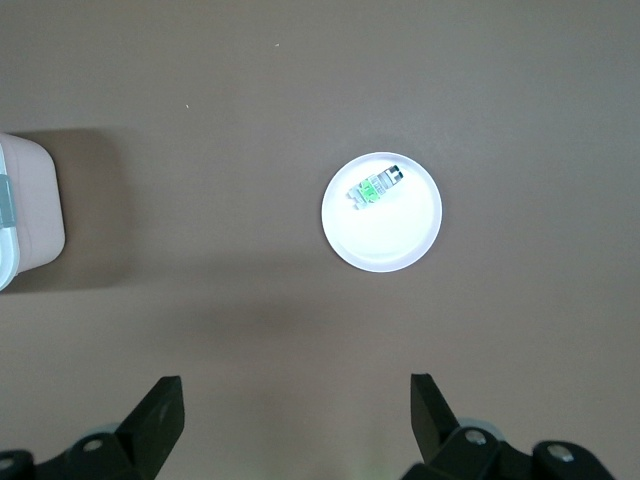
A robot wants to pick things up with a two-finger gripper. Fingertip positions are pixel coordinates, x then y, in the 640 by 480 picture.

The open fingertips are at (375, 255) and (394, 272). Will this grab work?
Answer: No

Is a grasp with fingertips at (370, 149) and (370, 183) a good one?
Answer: No

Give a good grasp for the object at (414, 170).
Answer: [[325, 256], [347, 226]]

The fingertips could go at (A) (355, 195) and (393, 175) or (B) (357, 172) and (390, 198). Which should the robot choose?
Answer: B

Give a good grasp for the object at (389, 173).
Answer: [[366, 170], [386, 201]]

